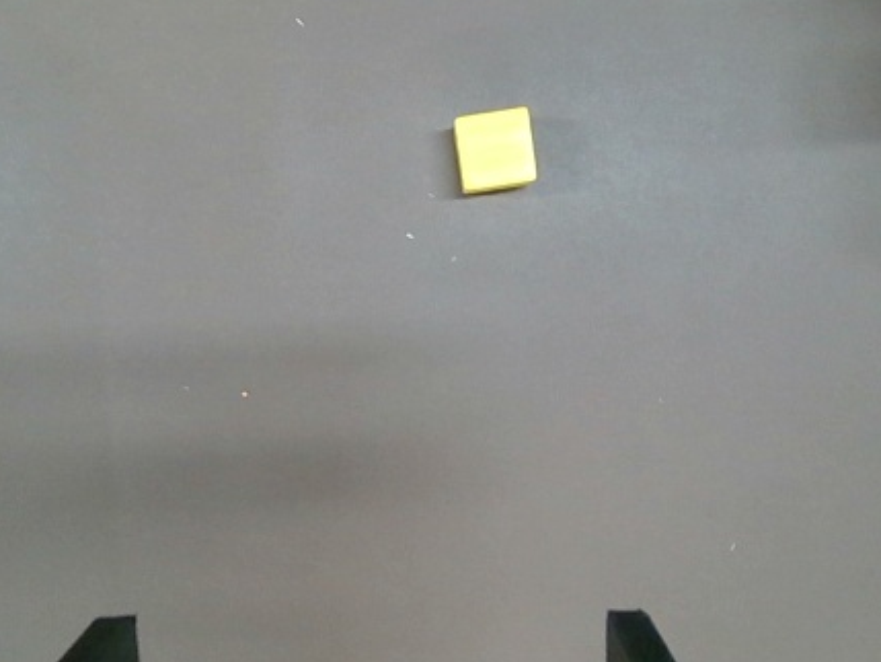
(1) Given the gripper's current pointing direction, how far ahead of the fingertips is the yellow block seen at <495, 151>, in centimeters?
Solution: 39.0 centimeters
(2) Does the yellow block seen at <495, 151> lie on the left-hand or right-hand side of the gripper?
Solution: Right
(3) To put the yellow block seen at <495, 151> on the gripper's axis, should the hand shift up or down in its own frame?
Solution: Up
